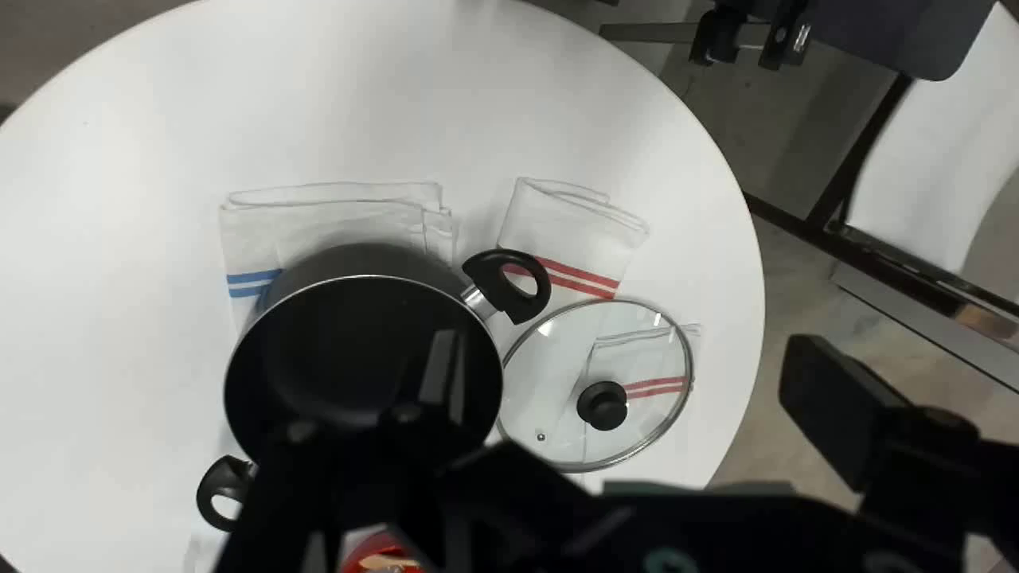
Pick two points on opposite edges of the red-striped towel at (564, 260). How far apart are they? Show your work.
True size ≈ 14.5 cm
Opposite edges: (546, 315), (588, 189)
Size in pixels = √((588 - 546)² + (315 - 189)²) = 133 px
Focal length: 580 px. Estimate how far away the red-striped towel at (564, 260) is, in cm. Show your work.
Depth = focal length · true size / size in pixels = 580 · 14.5 / 133 = 63.2 cm
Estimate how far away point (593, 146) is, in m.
0.58
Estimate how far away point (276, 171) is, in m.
0.53
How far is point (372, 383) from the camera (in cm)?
63.4
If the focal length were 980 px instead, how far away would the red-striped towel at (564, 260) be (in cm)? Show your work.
Depth = focal length · true size / size in pixels = 980 · 14.5 / 133 = 106.8 cm
